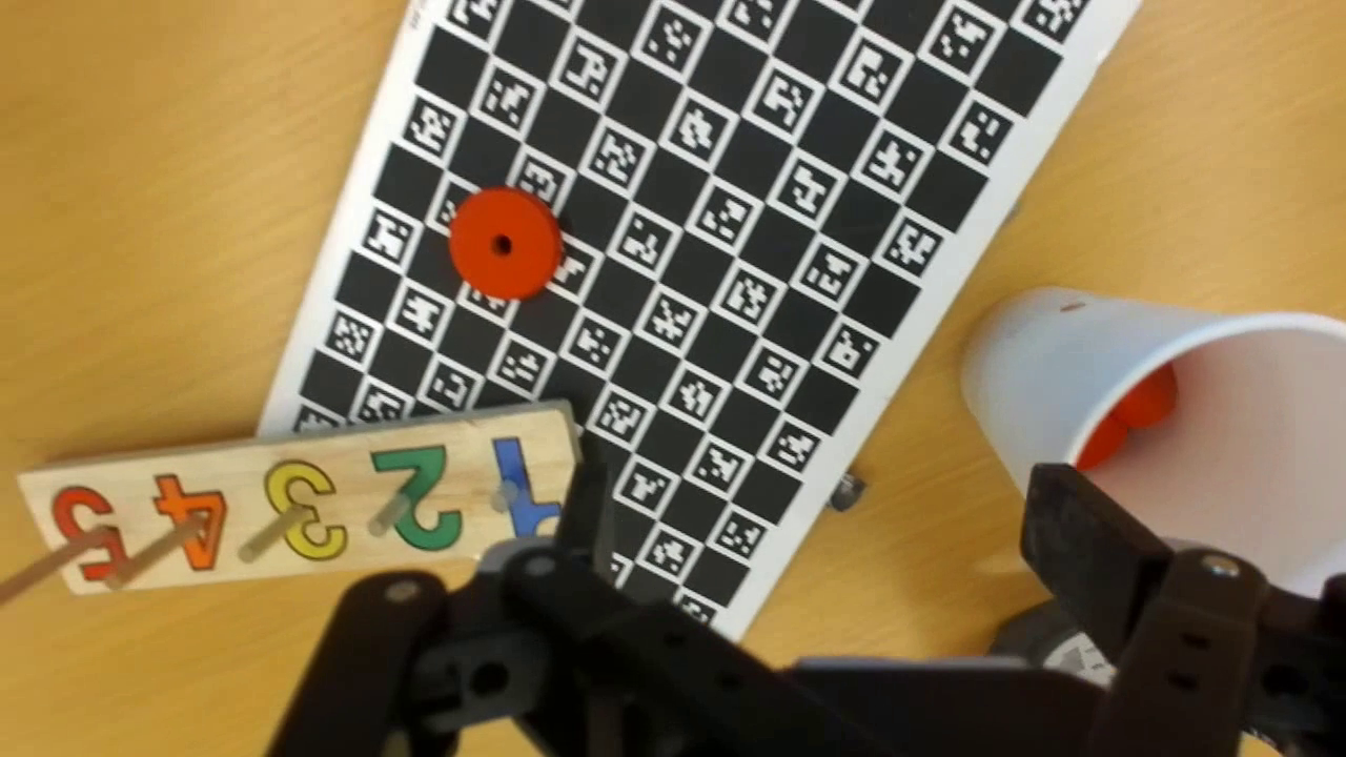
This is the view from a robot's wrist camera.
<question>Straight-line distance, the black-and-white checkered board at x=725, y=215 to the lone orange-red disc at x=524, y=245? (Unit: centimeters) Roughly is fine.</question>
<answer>7 cm</answer>
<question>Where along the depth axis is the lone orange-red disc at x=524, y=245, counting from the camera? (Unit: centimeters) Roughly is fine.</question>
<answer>25 cm</answer>
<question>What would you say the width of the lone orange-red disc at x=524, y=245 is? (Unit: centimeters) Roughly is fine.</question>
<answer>4 cm</answer>
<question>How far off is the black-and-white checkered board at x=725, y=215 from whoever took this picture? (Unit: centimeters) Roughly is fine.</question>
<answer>26 cm</answer>
